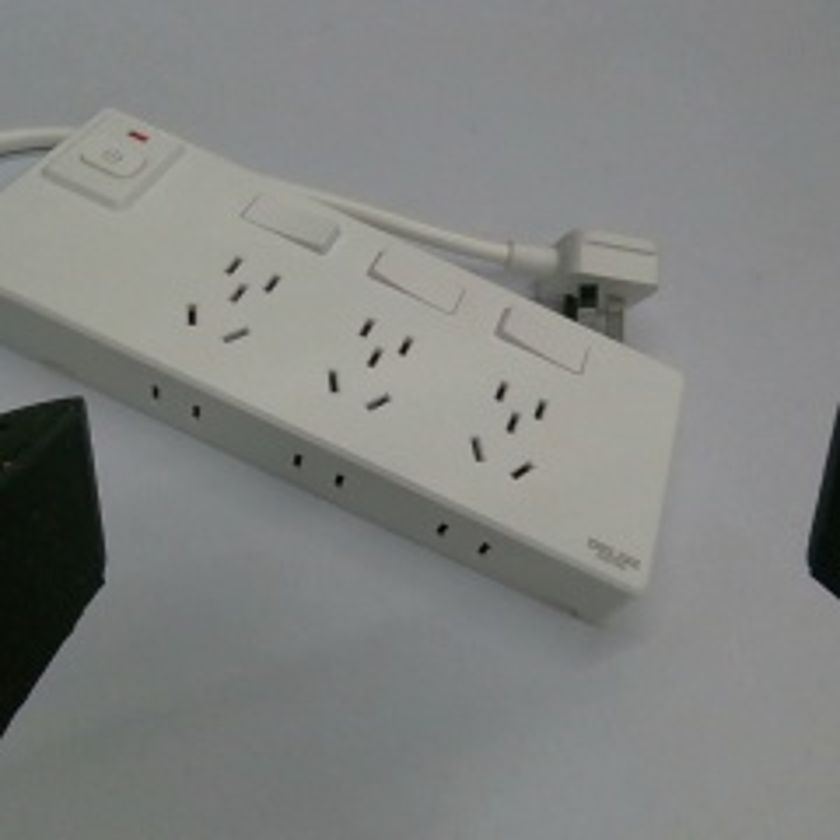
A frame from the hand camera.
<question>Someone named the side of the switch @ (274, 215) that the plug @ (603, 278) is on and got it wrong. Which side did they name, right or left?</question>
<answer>Left.</answer>
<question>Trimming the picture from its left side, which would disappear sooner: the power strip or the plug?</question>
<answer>The power strip.</answer>
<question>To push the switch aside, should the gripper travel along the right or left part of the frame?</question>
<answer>Left.</answer>
